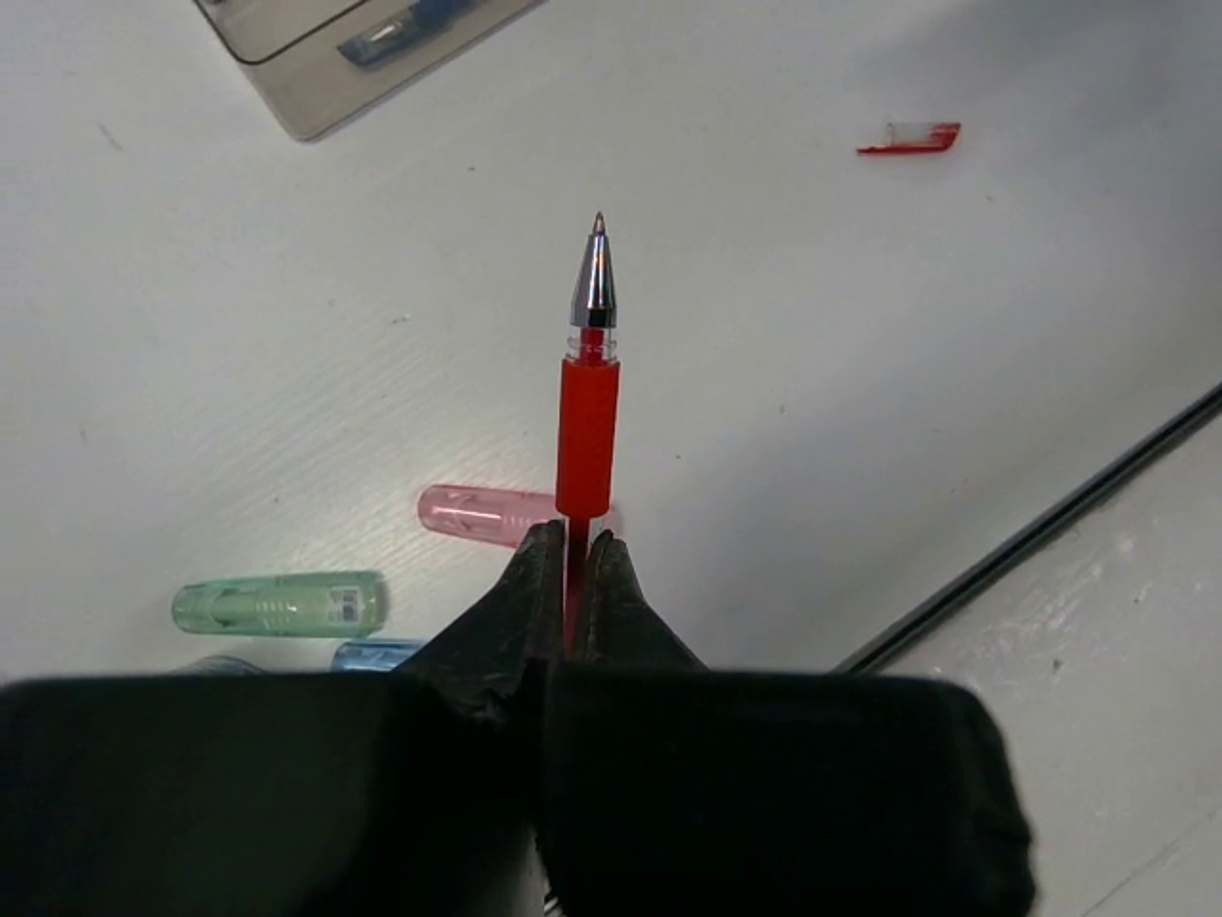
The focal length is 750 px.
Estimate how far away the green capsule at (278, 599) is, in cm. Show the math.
Actual span ~ 2.5 cm
Endpoints: (278, 575), (280, 636)
Span in pixels = sqrt((280 - 278)**2 + (636 - 575)**2) = 61 px
Depth = focal length * actual span / span in pixels = 750 * 2.5 / 61 = 30.7 cm
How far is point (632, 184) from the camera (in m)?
0.345
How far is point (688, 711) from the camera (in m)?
0.033
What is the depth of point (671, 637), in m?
0.092
